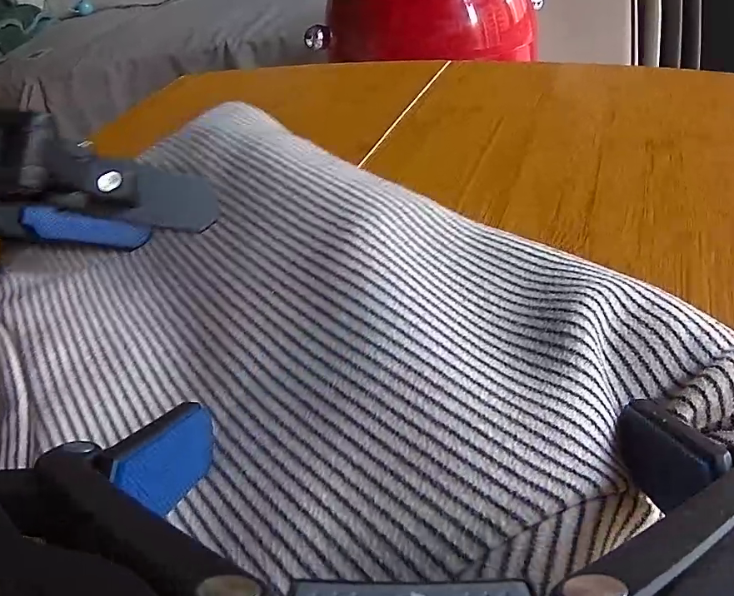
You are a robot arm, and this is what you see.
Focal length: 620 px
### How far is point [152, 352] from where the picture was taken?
The depth is 17.4 centimeters.

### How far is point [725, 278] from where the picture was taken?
The depth is 21.6 centimeters.

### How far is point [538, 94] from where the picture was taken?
The depth is 38.4 centimeters.

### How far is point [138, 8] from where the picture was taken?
The depth is 150.8 centimeters.

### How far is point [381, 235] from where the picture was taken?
The depth is 18.5 centimeters.

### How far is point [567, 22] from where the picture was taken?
The depth is 83.8 centimeters.

